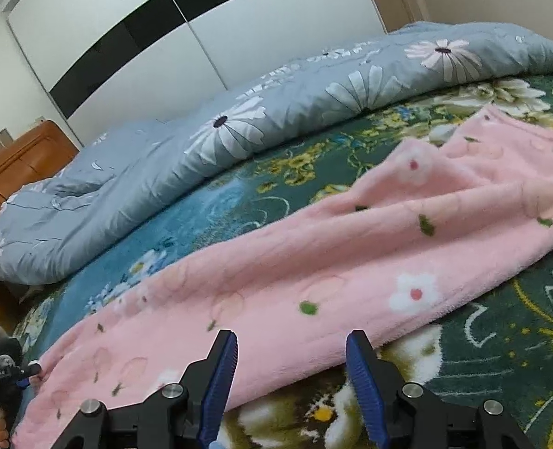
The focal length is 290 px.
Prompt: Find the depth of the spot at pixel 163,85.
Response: Approx. 148.5 cm

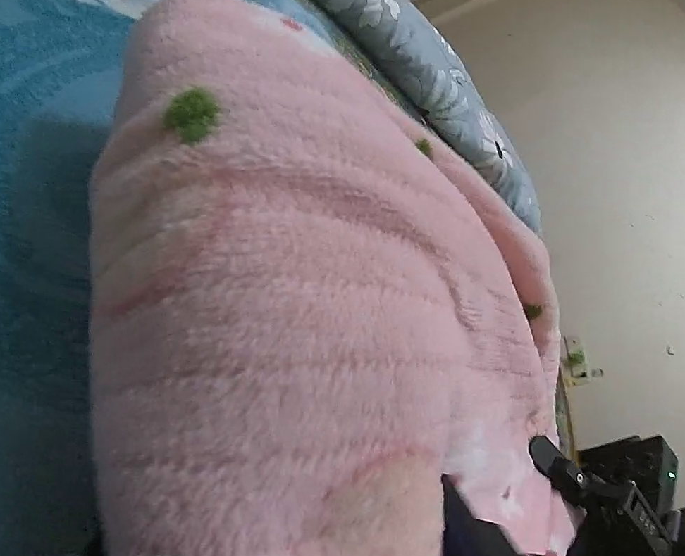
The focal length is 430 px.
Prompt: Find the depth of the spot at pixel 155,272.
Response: Approx. 6.8 cm

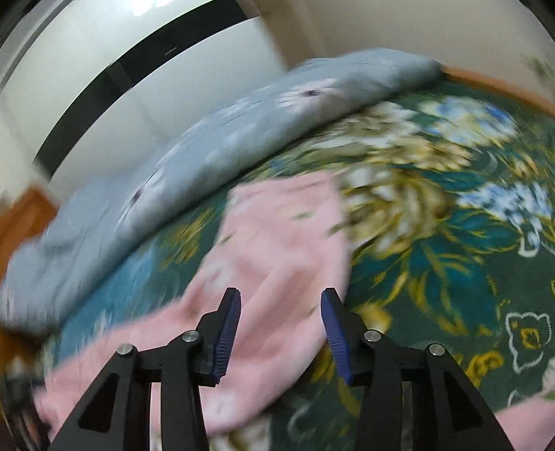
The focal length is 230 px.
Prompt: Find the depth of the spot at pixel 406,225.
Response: Approx. 18.5 cm

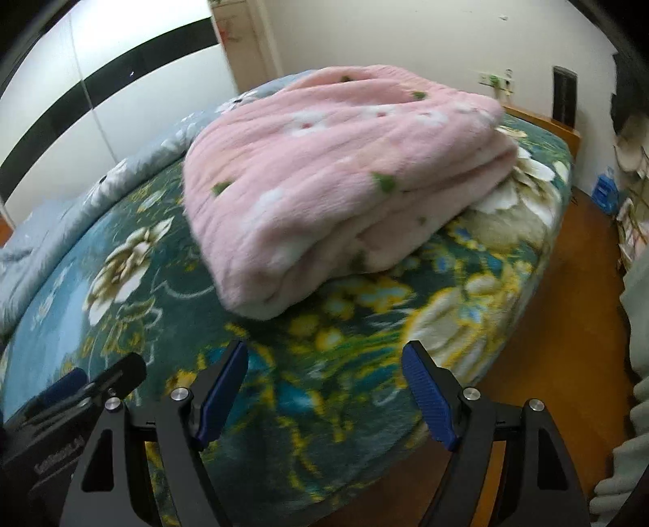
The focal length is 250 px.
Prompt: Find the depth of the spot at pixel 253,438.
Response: Approx. 9.9 cm

